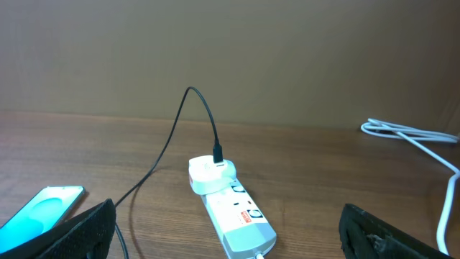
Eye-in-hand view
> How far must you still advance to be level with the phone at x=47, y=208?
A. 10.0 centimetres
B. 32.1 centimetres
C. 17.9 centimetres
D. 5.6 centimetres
C
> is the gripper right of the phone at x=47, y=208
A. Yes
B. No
A
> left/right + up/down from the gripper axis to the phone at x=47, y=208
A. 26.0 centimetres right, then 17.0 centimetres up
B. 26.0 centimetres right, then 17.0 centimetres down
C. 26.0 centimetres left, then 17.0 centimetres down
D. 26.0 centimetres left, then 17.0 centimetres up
C
